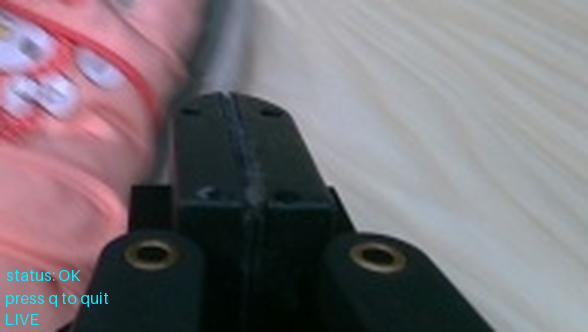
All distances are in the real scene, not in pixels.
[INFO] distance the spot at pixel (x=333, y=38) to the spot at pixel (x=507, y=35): 5.9 centimetres.
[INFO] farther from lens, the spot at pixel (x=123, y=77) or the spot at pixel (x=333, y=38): The spot at pixel (x=333, y=38).
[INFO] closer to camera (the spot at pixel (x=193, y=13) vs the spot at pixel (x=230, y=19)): The spot at pixel (x=193, y=13).
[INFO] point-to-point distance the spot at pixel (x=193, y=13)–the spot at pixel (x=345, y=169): 7.0 centimetres.
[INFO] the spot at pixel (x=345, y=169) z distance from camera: 22.2 centimetres.
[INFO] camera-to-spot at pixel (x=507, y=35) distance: 24.7 centimetres.
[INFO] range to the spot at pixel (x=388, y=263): 7.5 centimetres.
